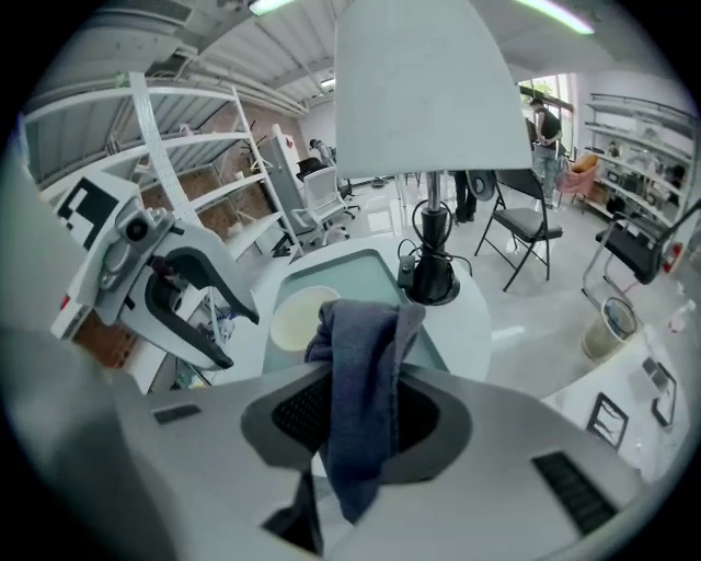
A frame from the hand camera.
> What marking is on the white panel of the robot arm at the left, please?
A black-and-white square marker pattern
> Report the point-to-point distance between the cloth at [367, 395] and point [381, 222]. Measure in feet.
7.4 feet
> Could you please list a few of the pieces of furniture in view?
Chairs, shelves and a table
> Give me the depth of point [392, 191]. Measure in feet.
10.7 feet
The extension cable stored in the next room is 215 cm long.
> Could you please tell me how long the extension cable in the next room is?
215 cm
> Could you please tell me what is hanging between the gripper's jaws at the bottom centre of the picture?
A dark blue cloth
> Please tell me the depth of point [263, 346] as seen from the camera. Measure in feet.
0.8 feet
